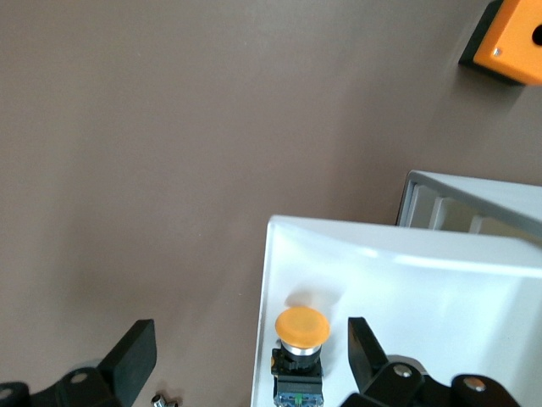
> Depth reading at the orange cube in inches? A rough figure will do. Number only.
13
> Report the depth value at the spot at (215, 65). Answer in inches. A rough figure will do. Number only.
16
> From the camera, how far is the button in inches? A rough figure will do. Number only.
9
